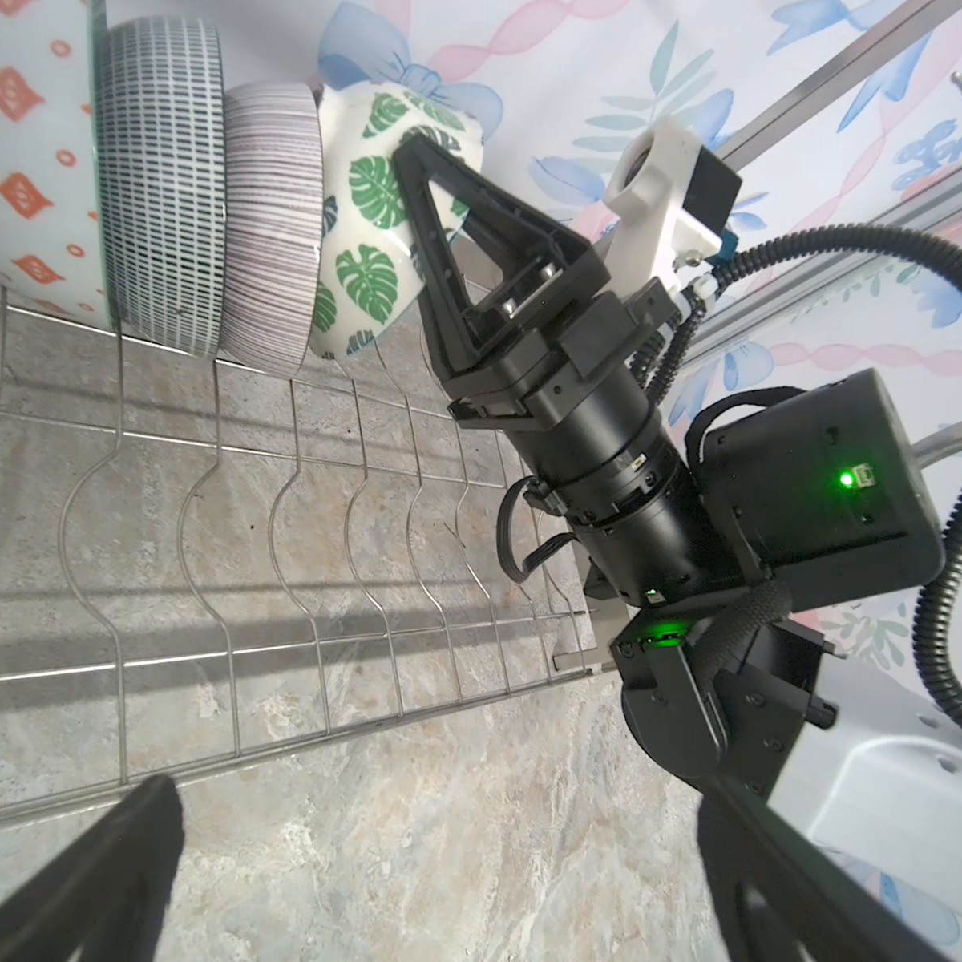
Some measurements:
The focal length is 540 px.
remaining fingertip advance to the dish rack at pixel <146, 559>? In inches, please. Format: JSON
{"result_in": 5.6}
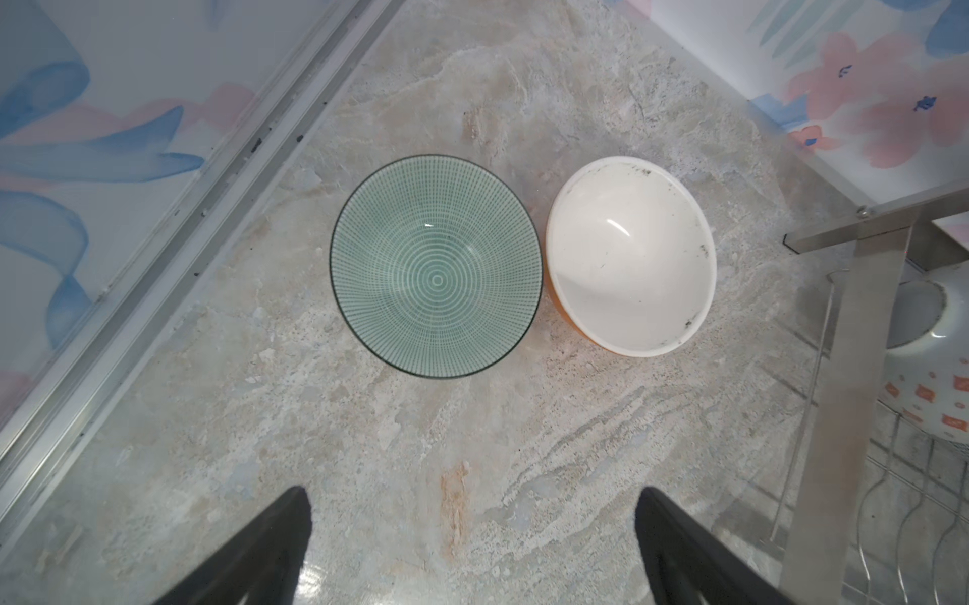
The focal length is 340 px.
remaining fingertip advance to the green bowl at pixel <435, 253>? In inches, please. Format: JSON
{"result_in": 6.2}
